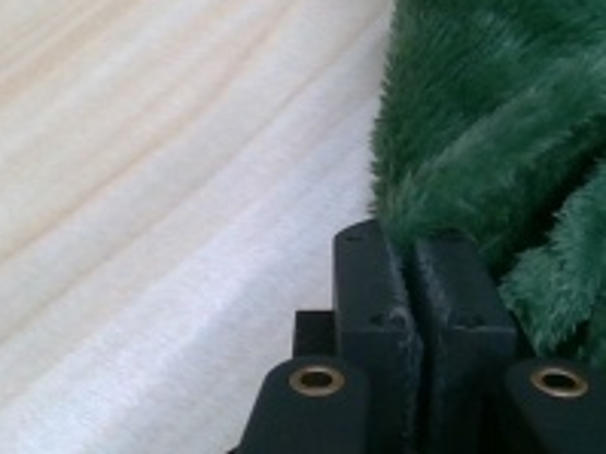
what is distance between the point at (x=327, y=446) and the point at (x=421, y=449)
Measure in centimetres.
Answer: The segment joining the point at (x=327, y=446) and the point at (x=421, y=449) has a length of 2.6 cm.
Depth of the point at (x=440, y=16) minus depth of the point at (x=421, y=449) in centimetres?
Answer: The distance from the camera to the point at (x=440, y=16) exceeds that to the point at (x=421, y=449) by 2.6 cm.
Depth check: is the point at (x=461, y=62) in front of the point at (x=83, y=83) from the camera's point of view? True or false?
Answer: true
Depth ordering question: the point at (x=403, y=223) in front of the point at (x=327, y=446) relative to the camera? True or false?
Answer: false
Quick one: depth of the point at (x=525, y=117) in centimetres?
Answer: Relative to the camera, the point at (x=525, y=117) sits at a depth of 9.2 cm.
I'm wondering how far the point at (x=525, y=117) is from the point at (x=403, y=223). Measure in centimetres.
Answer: A straight line from the point at (x=403, y=223) to the point at (x=525, y=117) would be 2.3 cm long.
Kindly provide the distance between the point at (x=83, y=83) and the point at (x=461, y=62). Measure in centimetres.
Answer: The point at (x=461, y=62) lies at a distance from the point at (x=83, y=83) of about 9.5 cm.
